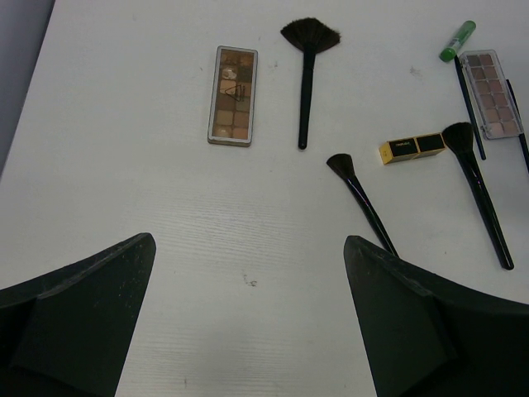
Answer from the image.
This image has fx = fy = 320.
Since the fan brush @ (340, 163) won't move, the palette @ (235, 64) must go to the right in the image to meet it.
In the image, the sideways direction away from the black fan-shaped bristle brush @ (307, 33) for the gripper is left.
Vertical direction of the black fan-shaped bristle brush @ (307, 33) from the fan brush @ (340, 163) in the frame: up
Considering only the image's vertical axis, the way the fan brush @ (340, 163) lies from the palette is down.
